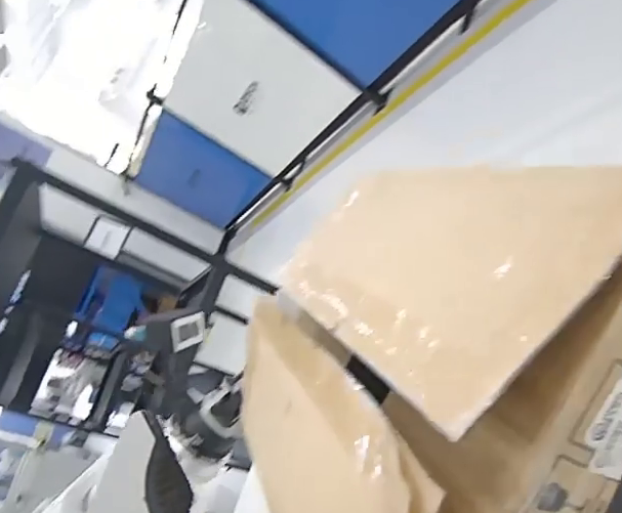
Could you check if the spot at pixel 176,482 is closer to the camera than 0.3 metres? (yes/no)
yes
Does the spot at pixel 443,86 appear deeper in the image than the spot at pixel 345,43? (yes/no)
no
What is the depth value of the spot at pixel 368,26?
roughly 2.80 metres
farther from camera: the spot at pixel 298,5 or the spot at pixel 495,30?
the spot at pixel 298,5
